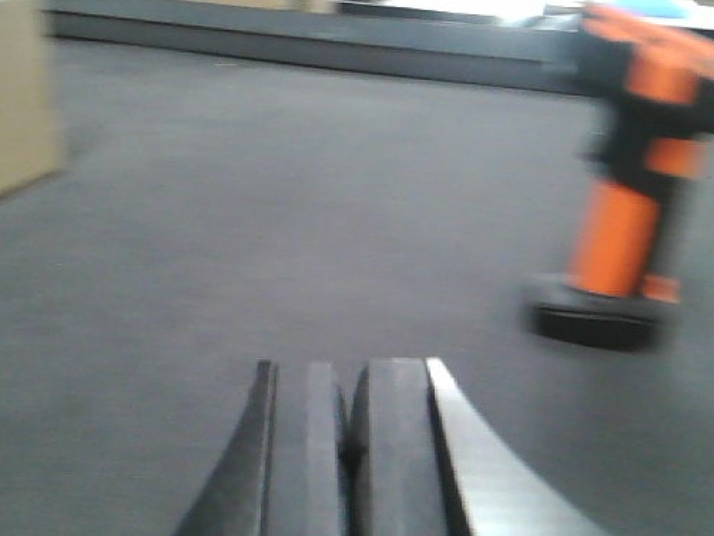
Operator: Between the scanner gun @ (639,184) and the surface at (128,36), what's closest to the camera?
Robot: It's the scanner gun @ (639,184).
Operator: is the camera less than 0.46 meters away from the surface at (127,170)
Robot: no
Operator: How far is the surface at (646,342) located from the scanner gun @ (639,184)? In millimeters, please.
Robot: My estimate is 97 millimeters.
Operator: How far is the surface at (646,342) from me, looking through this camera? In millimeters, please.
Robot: It's roughly 400 millimeters from the lens.
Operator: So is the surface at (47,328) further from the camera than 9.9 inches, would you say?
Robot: yes
